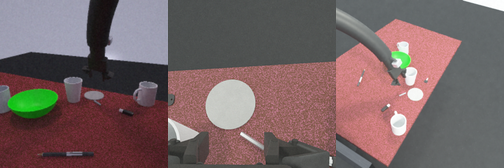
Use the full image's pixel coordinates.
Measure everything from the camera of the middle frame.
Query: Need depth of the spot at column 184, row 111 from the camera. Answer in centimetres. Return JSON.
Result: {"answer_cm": 27.4}
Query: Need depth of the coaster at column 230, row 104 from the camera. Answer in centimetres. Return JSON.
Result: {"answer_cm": 26.5}
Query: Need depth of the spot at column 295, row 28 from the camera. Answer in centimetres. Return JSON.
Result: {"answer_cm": 139.4}
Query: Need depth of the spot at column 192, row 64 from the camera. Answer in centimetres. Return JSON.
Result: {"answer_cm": 136.8}
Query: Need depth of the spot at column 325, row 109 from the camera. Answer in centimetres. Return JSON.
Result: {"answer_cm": 24.8}
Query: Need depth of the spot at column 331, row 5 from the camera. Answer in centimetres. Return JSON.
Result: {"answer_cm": 145.3}
